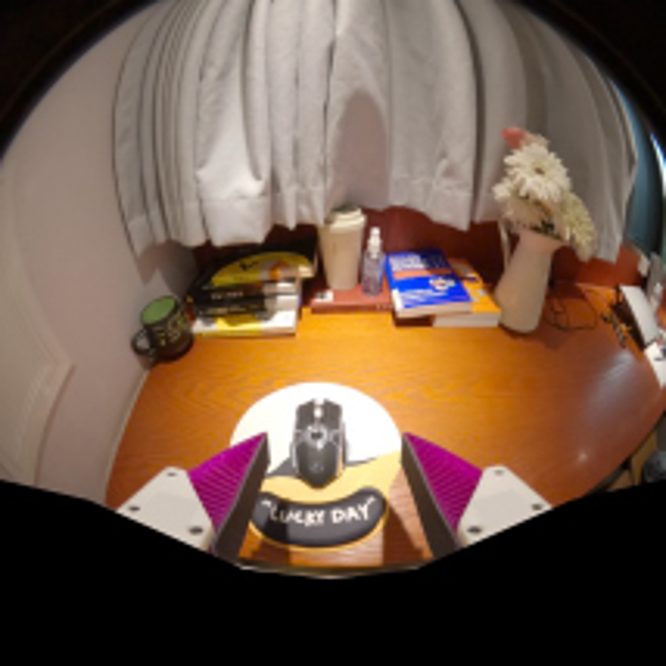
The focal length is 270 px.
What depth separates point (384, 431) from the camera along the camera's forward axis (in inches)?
13.75

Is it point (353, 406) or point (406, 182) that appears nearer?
point (353, 406)

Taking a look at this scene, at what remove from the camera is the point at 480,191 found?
40.9 cm

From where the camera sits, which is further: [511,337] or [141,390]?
[511,337]

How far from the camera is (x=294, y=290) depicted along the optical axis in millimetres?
497

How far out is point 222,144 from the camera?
29.9 cm

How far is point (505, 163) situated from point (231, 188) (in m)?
0.406

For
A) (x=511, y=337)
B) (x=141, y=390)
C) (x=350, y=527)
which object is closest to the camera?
(x=350, y=527)

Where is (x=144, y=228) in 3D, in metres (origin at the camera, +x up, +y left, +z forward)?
(0.197, 0.355, 0.393)

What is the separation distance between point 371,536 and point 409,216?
60.4 centimetres

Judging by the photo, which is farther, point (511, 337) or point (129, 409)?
point (511, 337)

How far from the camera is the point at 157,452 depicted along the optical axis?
1.063 ft

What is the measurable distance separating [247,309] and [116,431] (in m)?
0.349

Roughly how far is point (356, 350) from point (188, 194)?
0.375 metres

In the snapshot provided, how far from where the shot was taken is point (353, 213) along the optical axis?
0.452 m

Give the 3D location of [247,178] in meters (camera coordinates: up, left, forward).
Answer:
(0.215, 0.119, 0.323)

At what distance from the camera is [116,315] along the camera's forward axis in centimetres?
36.2

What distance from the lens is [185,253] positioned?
582 millimetres

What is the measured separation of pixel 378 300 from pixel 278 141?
34.3cm

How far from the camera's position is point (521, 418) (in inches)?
13.19

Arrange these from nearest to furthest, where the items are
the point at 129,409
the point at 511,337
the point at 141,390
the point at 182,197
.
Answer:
the point at 182,197 → the point at 129,409 → the point at 141,390 → the point at 511,337

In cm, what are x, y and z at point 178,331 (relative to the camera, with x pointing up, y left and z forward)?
(0.3, 28.4, 44.6)

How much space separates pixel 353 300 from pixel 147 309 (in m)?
0.406
